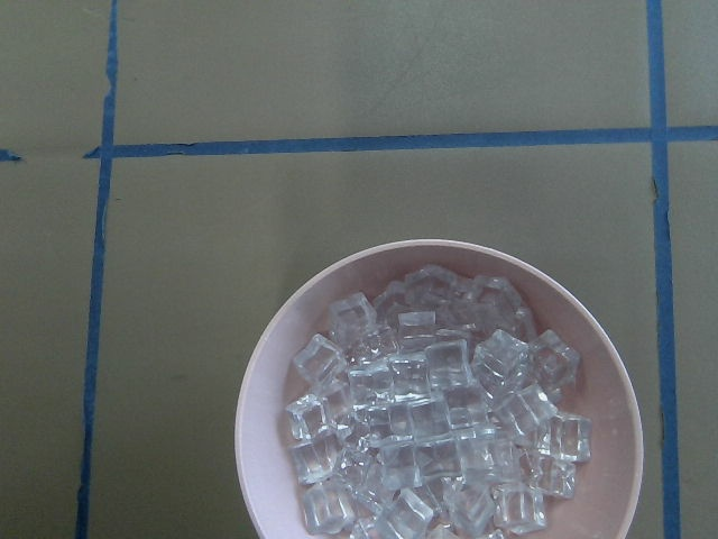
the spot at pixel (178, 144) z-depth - 39.9 cm.
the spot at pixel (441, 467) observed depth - 29.9 cm.
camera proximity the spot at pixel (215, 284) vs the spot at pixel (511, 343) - The spot at pixel (511, 343).
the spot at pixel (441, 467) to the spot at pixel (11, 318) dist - 34.6 cm.
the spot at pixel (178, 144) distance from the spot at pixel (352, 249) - 15.9 cm.
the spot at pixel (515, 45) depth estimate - 37.1 cm.
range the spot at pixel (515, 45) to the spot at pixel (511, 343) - 21.6 cm.
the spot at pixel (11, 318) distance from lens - 40.5 cm.
